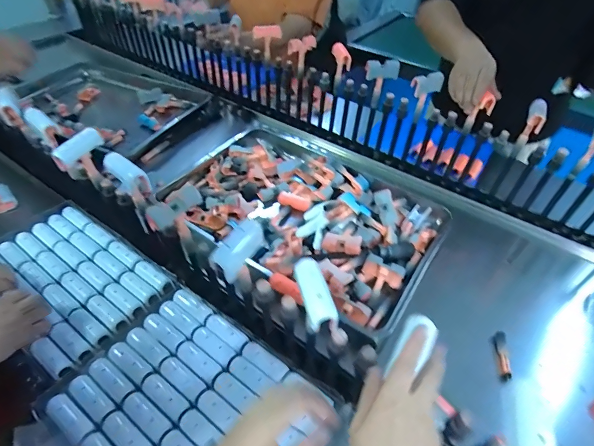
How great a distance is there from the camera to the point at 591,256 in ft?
2.672

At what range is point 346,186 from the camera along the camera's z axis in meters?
0.845

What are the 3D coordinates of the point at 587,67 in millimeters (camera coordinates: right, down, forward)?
(742, -397, 916)

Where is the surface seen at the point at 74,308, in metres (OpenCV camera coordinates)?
(-0.370, 0.141, 0.597)

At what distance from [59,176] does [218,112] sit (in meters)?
0.588

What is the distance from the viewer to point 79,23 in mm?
1458

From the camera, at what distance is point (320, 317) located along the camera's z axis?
1.220 feet

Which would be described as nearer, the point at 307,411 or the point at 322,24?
the point at 307,411

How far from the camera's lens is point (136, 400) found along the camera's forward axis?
0.503 metres

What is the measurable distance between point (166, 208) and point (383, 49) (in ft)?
5.192

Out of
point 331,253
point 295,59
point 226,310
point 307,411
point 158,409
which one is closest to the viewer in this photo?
point 307,411

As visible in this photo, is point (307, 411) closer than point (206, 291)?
Yes

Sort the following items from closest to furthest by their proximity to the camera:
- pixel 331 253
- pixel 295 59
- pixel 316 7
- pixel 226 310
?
pixel 226 310 → pixel 331 253 → pixel 295 59 → pixel 316 7

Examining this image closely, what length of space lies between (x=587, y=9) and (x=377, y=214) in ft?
2.152

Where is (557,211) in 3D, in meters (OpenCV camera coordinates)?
(0.568, -0.026, 0.781)

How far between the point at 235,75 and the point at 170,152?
1.103 ft

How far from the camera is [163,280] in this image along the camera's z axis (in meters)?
0.645

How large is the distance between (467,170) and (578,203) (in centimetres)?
22.6

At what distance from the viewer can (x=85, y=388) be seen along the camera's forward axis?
510 mm

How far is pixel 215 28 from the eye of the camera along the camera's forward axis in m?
1.042

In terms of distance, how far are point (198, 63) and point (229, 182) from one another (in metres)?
0.557

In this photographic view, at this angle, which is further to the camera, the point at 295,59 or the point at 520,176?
the point at 295,59

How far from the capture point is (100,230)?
2.381ft
